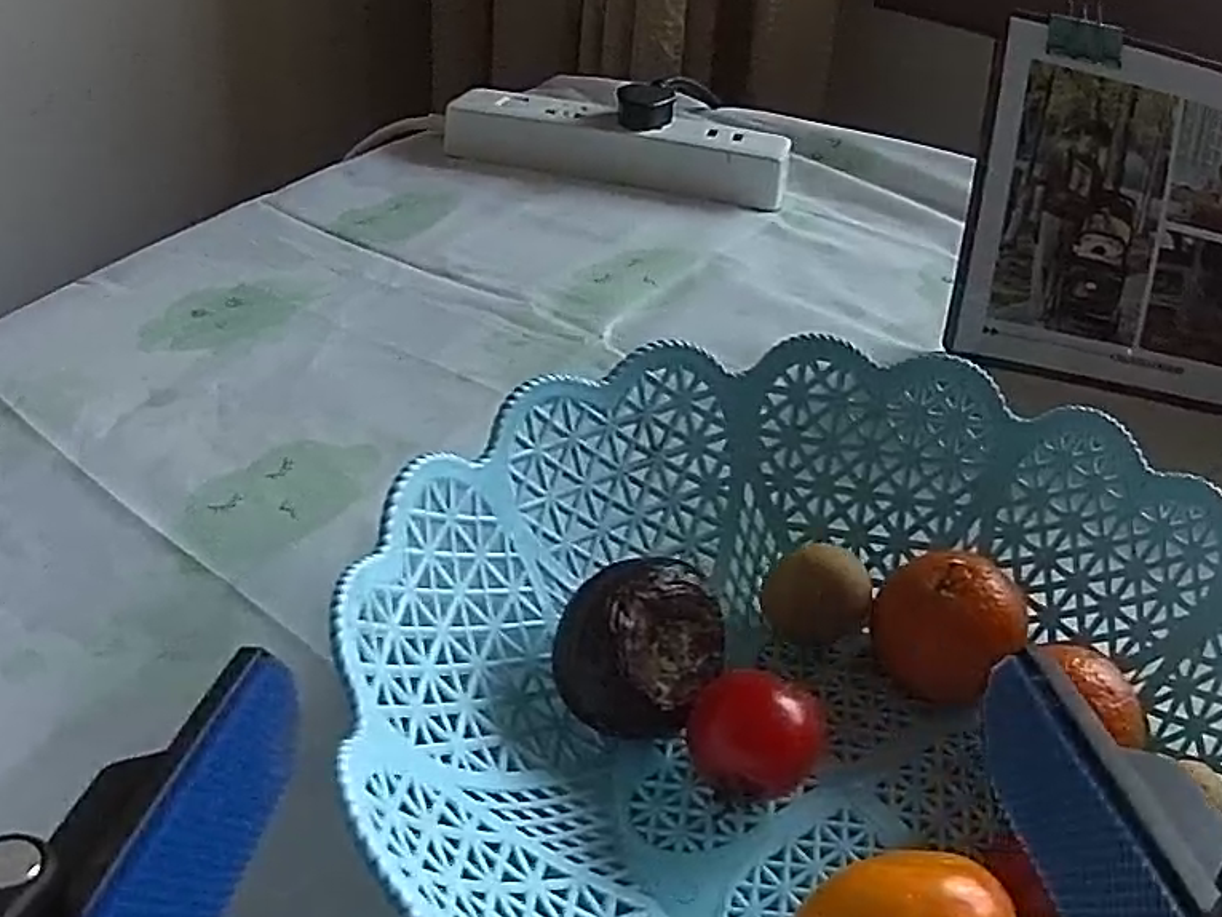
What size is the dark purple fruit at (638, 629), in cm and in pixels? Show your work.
Real size ≈ 3.9 cm
Edge pixels: (638, 559), (638, 737)
Apparent size = 737 − 559 = 178 px
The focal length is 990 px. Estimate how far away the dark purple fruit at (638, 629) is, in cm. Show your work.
Distance = focal length × real size ÷ apparent size = 990 × 3.9 ÷ 178 = 21.7 cm
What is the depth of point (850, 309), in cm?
41.2
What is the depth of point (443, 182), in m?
0.495
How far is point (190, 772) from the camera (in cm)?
8.4
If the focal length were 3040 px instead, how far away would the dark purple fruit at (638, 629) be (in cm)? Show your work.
Distance = focal length × real size ÷ apparent size = 3040 × 3.9 ÷ 178 = 66.6 cm
